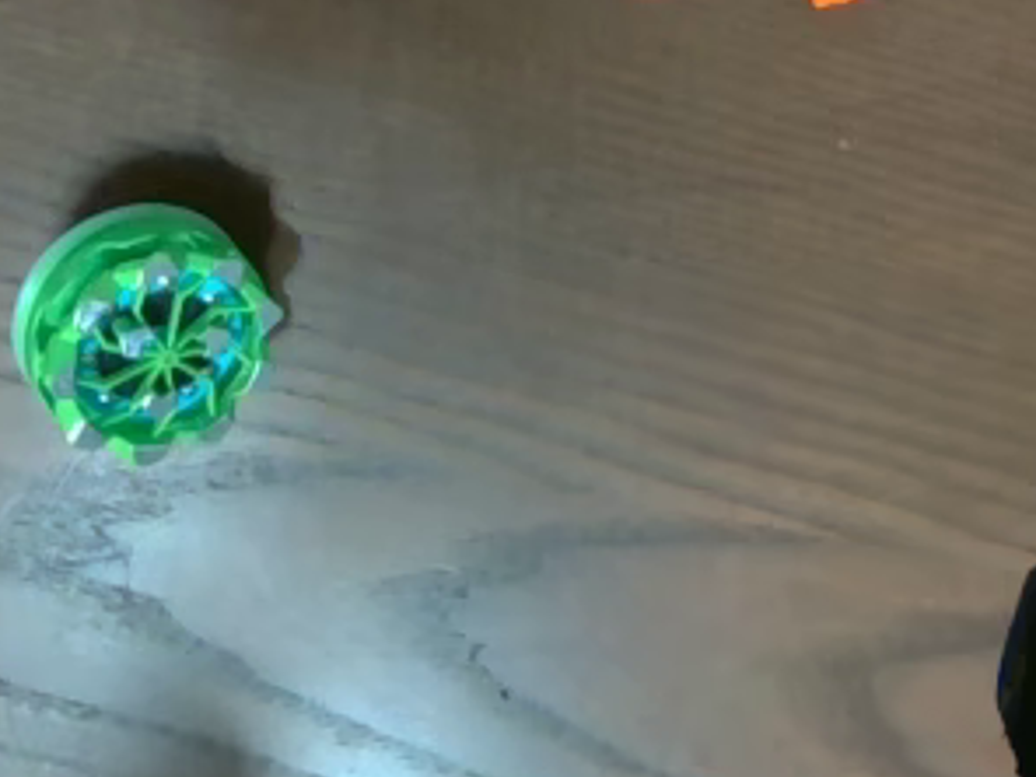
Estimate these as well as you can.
**Question:** Which thirds line would the green toy have to cross the centre of the frame to reach: right or left?
**Answer:** right

**Question:** If a spotlight crossed the photo starting at the right edge, would it light the green toy after or before lighting the centre?
**Answer:** after

